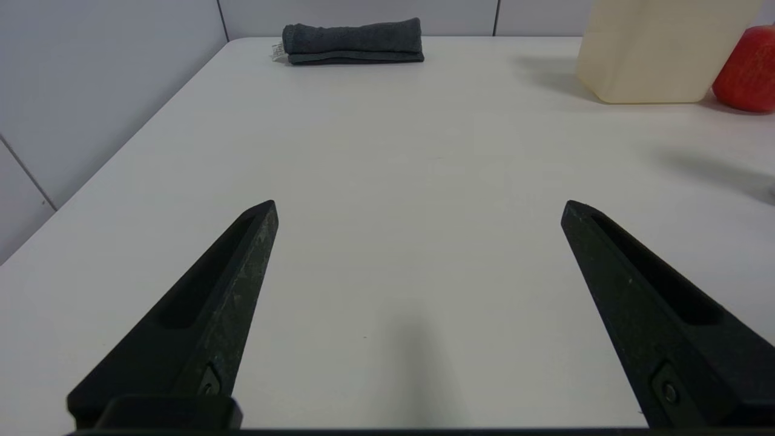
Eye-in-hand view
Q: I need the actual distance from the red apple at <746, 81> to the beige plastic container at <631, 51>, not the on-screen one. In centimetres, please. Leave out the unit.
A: 11.7
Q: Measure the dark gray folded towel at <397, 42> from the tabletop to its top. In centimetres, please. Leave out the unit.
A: 3.5
